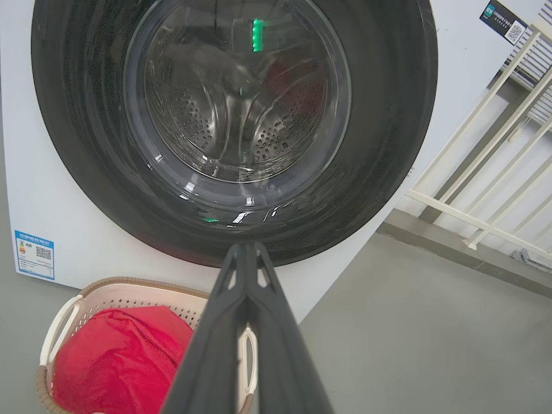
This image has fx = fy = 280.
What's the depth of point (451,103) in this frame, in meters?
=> 0.381
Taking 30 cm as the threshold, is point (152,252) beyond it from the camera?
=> Yes
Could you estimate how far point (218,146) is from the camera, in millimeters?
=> 420
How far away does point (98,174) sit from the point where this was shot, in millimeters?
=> 352
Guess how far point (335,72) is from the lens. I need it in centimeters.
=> 34.0
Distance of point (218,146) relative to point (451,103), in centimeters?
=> 32.9
